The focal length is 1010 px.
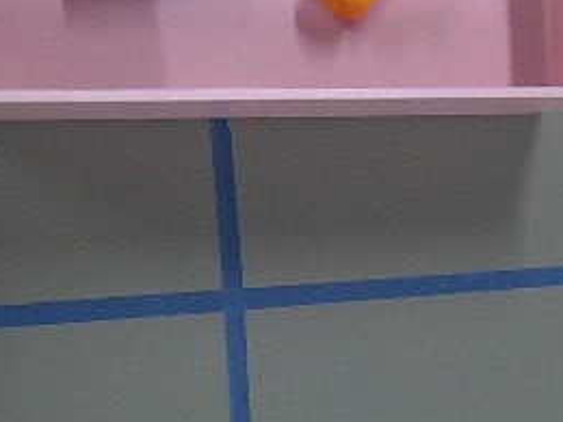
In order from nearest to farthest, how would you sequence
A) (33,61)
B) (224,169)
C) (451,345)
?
(33,61), (224,169), (451,345)

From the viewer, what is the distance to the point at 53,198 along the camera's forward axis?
433mm

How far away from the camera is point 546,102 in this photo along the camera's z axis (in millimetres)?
444

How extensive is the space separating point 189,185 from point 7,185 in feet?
0.261

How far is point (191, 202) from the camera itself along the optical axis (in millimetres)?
455

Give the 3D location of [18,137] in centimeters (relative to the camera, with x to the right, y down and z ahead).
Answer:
(-11.1, -3.1, 42.9)

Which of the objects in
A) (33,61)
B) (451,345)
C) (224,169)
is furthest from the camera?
(451,345)

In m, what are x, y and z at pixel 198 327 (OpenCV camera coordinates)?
(-0.038, 0.053, 0.452)

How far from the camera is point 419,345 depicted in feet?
1.612

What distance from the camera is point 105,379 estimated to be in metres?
0.435

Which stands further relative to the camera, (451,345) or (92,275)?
(451,345)

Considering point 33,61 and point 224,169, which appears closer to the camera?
point 33,61

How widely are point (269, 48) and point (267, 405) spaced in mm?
164

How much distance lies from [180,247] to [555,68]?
21.5cm

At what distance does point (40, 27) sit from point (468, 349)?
25.3 cm

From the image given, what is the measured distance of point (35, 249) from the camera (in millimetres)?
428

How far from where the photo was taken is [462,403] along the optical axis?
1.635 feet

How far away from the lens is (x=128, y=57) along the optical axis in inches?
17.67

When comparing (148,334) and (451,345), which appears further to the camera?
(451,345)

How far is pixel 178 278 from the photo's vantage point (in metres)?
0.451

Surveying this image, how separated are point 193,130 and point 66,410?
0.447 ft

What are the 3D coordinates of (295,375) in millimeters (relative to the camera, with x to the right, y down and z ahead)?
(7, 77, 467)

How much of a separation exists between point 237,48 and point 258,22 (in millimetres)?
16
